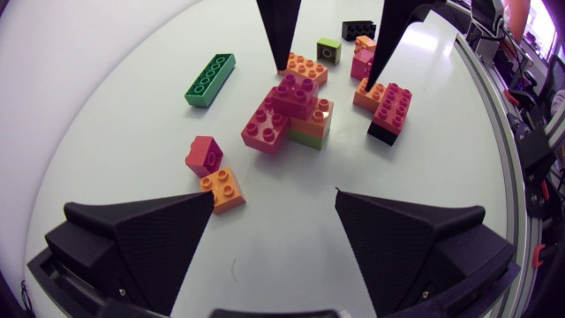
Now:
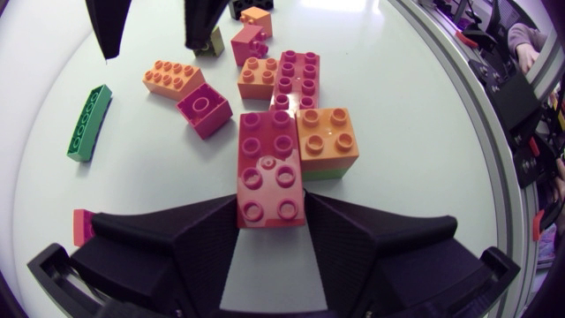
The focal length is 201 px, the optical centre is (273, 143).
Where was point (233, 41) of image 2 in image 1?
[354, 58]
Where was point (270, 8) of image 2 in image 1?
[371, 38]
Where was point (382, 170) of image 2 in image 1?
[436, 168]
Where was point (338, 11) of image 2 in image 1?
[420, 53]
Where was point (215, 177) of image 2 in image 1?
[334, 143]
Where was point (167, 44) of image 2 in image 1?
hidden
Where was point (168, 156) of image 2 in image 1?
hidden
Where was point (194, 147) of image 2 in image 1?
hidden
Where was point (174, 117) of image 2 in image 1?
hidden
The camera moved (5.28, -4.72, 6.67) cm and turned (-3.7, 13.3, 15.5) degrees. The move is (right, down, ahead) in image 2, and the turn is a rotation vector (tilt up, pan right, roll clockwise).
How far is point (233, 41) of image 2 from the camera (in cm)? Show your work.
Same point in image 1: (354, 58)
Lens distortion: too large to triangulate
Depth by eye ~ 16.2 cm
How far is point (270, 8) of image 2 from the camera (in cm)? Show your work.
Same point in image 1: (371, 38)
Lens distortion: too large to triangulate
Depth by eye ~ 24.7 cm
